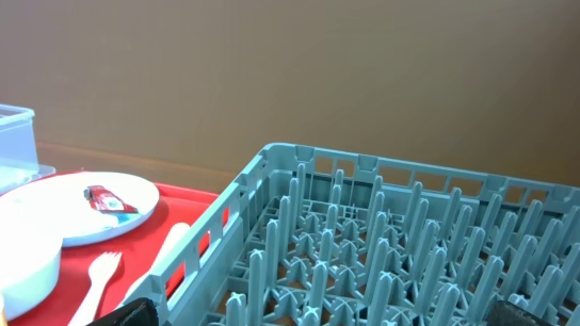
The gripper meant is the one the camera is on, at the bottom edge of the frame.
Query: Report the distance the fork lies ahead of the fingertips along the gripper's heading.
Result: Roughly 9 inches.
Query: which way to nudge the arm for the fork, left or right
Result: Left.
